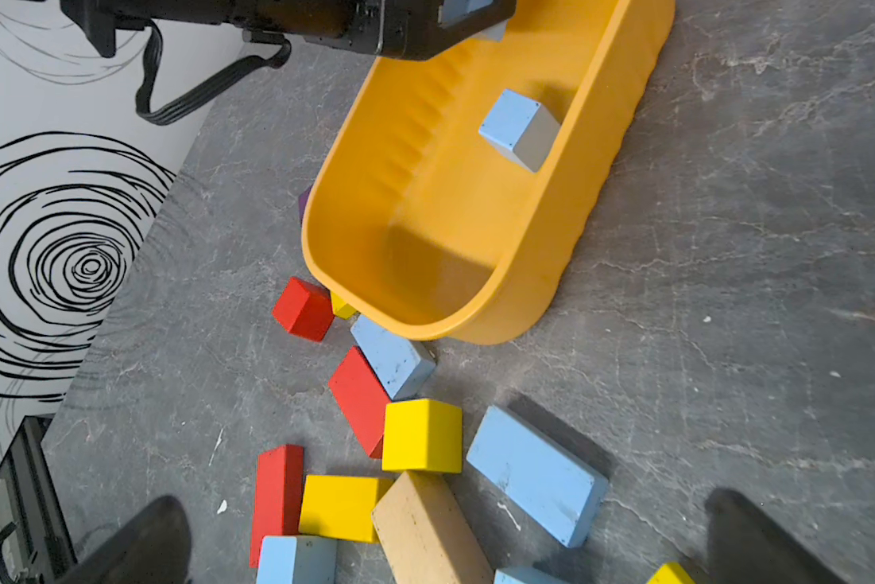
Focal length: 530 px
If the photo were rotated a quarter turn clockwise, would the blue cube located at <295, 579> end up nearer the top or bottom?
=> Top.
In which direction, rightward or leftward from the camera, would a sideways sweep of the blue block located at <549, 483> bring it into contact with the blue cube located at <295, 579>?
=> Leftward.
If a gradient fades the image to black at its top edge, which of the blue block located at <549, 483> or the blue cube located at <295, 579> would be dimmed more?
=> The blue block.
Turn the image upside down: which of the blue block located at <549, 483> or the blue cube located at <295, 579> would now appear higher?
=> The blue cube.
